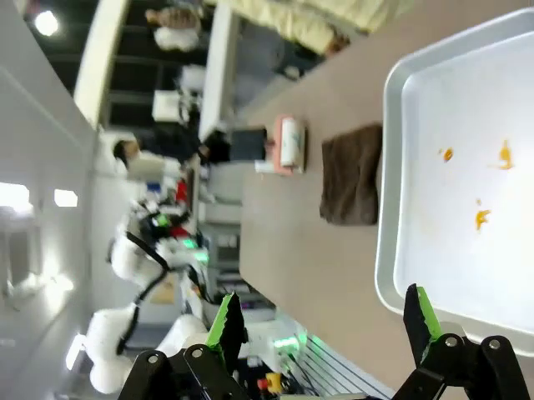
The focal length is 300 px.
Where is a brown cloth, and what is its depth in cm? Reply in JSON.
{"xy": [351, 154], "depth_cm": 51.5}
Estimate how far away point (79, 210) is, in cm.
458.3
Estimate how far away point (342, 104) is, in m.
0.558
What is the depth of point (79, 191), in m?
4.586
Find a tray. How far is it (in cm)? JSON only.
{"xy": [459, 96], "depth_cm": 30.8}
